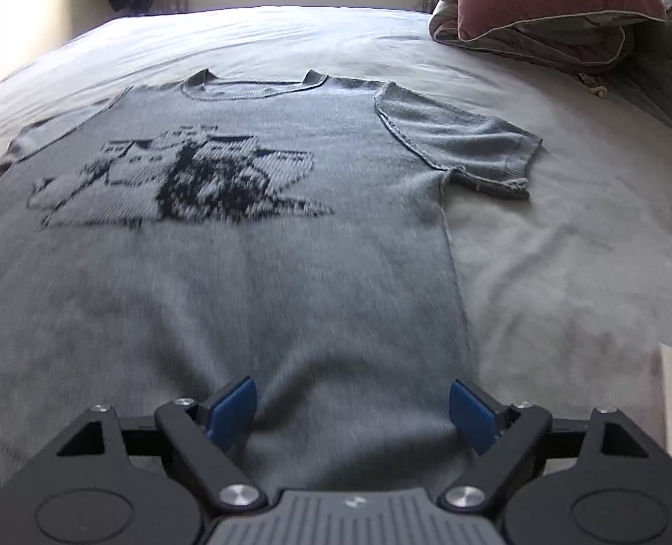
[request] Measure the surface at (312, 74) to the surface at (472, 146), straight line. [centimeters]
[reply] 23.9 centimeters
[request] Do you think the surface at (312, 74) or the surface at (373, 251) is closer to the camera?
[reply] the surface at (373, 251)
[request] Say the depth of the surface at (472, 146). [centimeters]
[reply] 31.4 centimeters
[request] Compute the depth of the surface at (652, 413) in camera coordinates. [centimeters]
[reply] 13.3 centimeters
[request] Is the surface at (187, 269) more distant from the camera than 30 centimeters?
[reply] no
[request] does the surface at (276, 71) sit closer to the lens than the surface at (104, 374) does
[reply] no
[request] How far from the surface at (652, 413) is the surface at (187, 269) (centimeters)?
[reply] 25.7 centimeters
